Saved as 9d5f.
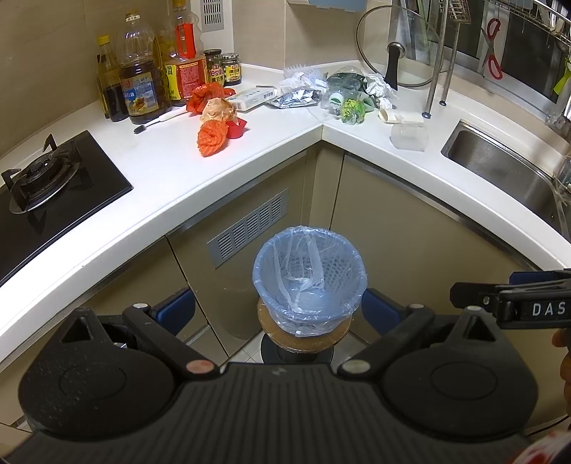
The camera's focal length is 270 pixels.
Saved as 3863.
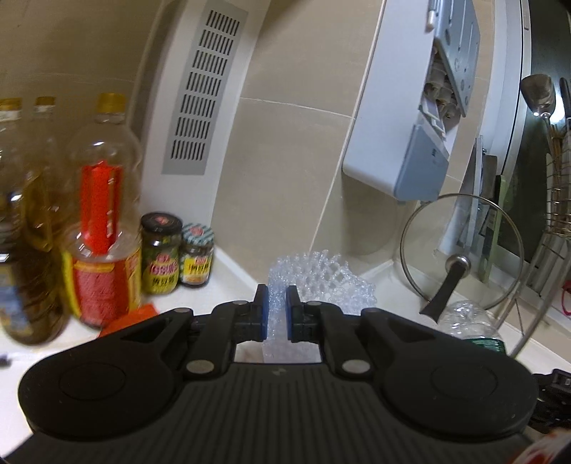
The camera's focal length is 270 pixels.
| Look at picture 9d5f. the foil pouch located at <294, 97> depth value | 58.2 cm |
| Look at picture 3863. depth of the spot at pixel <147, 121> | 33.8 cm |
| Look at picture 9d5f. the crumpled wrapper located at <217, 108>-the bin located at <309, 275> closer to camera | The crumpled wrapper |
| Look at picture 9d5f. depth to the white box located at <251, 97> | 56.5 cm |
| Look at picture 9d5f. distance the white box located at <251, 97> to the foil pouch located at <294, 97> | 10.1 cm |
